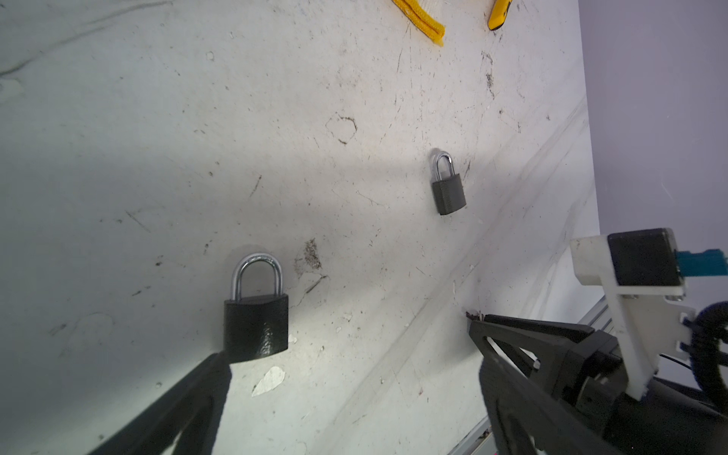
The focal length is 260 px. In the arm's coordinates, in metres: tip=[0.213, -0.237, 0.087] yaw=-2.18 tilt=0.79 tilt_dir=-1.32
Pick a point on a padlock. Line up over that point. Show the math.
Padlock: pixel (256, 316)
Where the gripper would land: (289, 326)
Offset right in the image ≈ -0.022 m
Offset up in the image ≈ 0.010 m
Image right, in the arm's axes = (cos(yaw), sin(yaw)) = (cos(-2.18), sin(-2.18)) = (-0.572, -0.820)
Image up, in the arm's axes = (-sin(yaw), cos(yaw)) = (0.820, -0.572)
Move = offset right × image right + offset up × image up = -0.022 × (-0.572, -0.820) + 0.010 × (0.820, -0.572) = (0.021, 0.012) m
Target = tip + move = (0.213, -0.237) + (0.021, 0.012) = (0.234, -0.225) m
Length of the move = √(0.021² + 0.012²) = 0.024 m
Already lined up (within 0.02 m)? 0.024 ≥ 0.02, so no
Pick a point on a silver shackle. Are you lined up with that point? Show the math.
Silver shackle: pixel (259, 256)
Where the gripper would land: (289, 326)
Offset right in the image ≈ -0.020 m
Offset up in the image ≈ 0.040 m
Image right, in the arm's axes = (cos(yaw), sin(yaw)) = (cos(-2.18), sin(-2.18)) = (-0.572, -0.820)
Image up, in the arm's axes = (-sin(yaw), cos(yaw)) = (0.820, -0.572)
Move = offset right × image right + offset up × image up = -0.020 × (-0.572, -0.820) + 0.040 × (0.820, -0.572) = (0.044, -0.006) m
Target = tip + move = (0.213, -0.237) + (0.044, -0.006) = (0.257, -0.243) m
Length of the move = √(0.044² + (-0.006)²) = 0.044 m
Lined up (within 0.02 m)? 0.044 ≥ 0.02, so no
